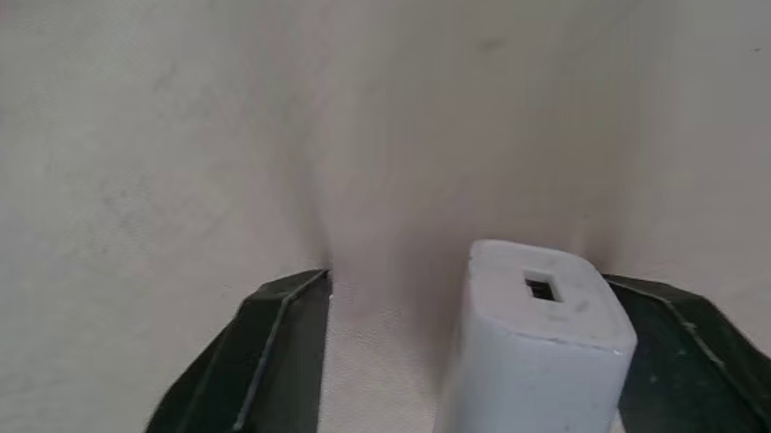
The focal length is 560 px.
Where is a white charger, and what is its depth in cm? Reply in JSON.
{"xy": [535, 380], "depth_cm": 7.6}
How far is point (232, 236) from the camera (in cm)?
11.0
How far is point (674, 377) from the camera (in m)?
0.076
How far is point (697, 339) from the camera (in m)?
0.073
